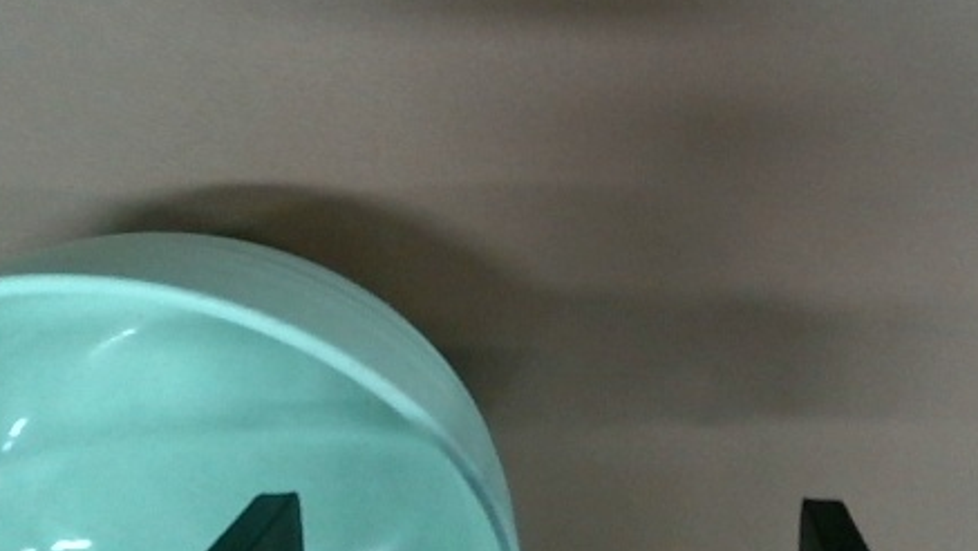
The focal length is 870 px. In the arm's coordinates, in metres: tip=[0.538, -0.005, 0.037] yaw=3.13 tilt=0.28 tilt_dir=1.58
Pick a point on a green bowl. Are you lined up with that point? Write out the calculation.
Green bowl: at (106, 393)
Where the gripper would land: (566, 393)
Offset right in the image ≈ -0.102 m
Offset up in the image ≈ 0.007 m
Image right, in the arm's axes = (cos(yaw), sin(yaw)) = (cos(3.13), sin(3.13)) = (-1.000, 0.012)
Image up, in the arm's axes = (-sin(yaw), cos(yaw)) = (-0.012, -1.000)
Move = offset right × image right + offset up × image up = -0.102 × (-1.000, 0.012) + 0.007 × (-0.012, -1.000) = (0.102, -0.008) m
Goal = tip + move = (0.538, -0.005) + (0.102, -0.008) = (0.640, -0.013) m
Length of the move = √(0.102² + (-0.008)²) = 0.102 m
Lined up (within 0.02 m)? 0.102 ≥ 0.02, so no
